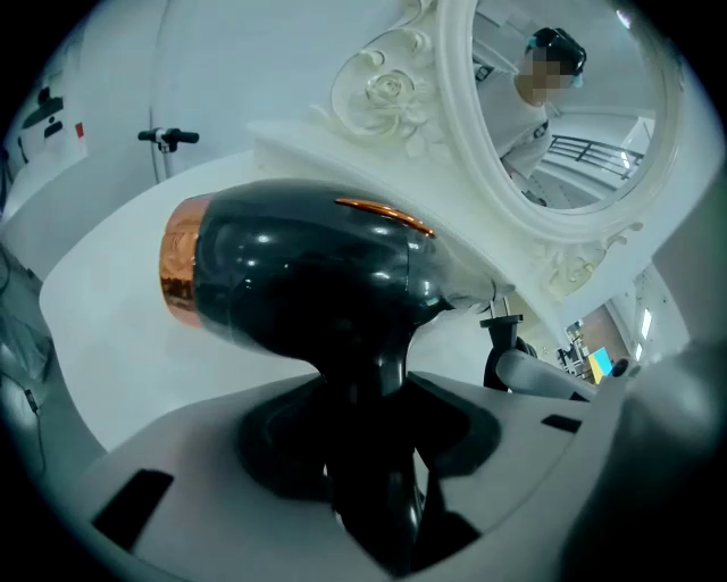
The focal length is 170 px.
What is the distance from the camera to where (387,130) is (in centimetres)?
20.1

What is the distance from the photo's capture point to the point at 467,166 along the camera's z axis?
204 millimetres

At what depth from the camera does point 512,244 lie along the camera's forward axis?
26.7 cm

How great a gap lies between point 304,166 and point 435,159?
0.19 m

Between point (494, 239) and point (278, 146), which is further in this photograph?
point (494, 239)

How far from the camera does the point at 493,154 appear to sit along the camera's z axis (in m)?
0.17

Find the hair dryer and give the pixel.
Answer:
(297,283)

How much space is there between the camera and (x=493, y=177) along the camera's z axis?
19.7cm

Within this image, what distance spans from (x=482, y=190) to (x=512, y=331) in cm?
24.0

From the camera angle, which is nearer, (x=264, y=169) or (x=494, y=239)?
(x=264, y=169)

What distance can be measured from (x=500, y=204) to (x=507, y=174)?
49 millimetres

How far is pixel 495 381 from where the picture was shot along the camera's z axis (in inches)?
3.97

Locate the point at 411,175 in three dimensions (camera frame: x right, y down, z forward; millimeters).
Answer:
(76, -183, 241)

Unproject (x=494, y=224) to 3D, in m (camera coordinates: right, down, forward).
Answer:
(0.234, -0.117, 0.254)

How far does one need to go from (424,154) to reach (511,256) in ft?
0.85

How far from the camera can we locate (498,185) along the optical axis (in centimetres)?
20.3

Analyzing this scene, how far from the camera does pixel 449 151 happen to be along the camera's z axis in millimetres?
202
